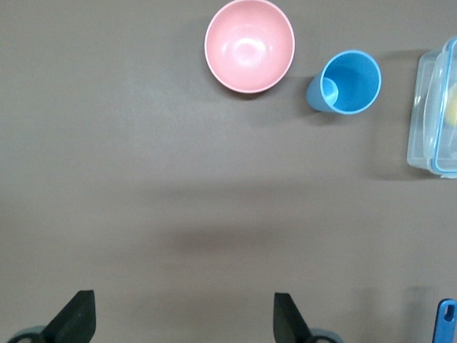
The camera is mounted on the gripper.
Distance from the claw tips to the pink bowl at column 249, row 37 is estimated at 17.5 in.
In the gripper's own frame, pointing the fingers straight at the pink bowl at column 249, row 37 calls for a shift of 3.2 in to the right and 10.3 in up.
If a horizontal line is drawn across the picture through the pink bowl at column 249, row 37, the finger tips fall below it.
